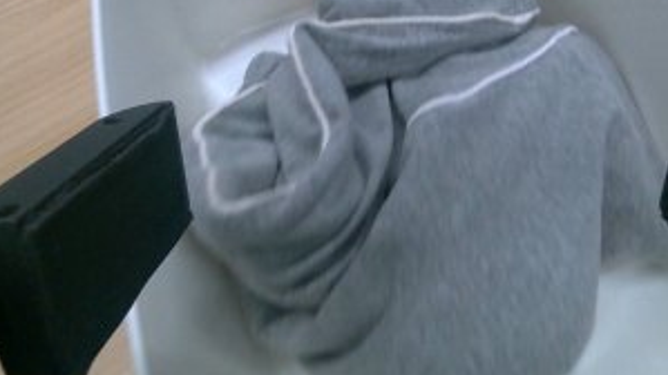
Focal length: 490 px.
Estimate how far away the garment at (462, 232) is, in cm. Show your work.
Physical span ≈ 15.6 cm
Edges: (296, 27), (570, 366)
Span in the image = √((570 - 296)² + (366 - 27)²) = 436 px
Depth = focal length · physical span / span in the image = 490 · 15.6 / 436 = 17.5 cm
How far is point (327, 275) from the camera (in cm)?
16.0
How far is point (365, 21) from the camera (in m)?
0.195
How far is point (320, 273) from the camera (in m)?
0.162
